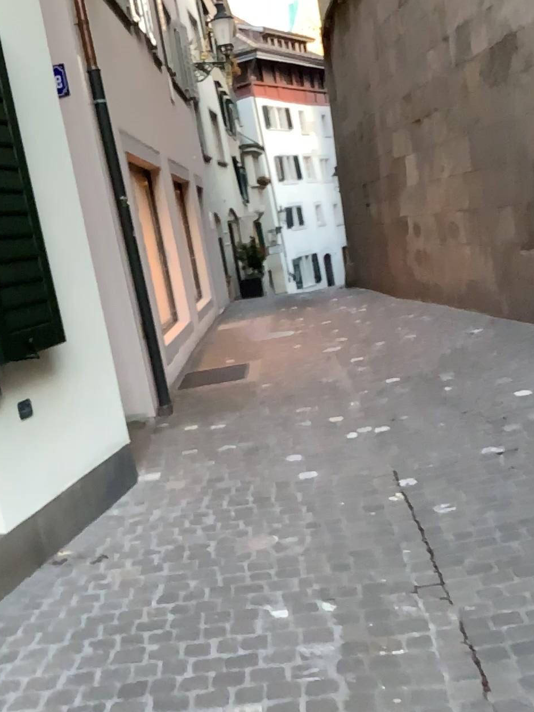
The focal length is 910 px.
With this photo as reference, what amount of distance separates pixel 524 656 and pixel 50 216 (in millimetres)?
2988

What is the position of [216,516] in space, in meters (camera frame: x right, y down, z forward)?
(-0.24, 0.75, 4.25)

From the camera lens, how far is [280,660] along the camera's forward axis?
109 inches

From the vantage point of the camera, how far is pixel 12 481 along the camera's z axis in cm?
377

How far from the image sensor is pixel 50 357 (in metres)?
4.19

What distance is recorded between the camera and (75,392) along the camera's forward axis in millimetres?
4453

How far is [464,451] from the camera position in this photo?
4.58 metres

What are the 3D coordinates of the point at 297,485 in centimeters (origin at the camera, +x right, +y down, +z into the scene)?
(15, 65, 452)

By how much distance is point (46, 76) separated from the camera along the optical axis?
4639mm

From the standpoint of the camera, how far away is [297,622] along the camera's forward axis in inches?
119

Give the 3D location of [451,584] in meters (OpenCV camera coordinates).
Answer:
(0.65, 0.80, 3.15)

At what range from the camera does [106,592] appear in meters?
3.47

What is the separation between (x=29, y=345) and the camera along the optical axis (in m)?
3.97
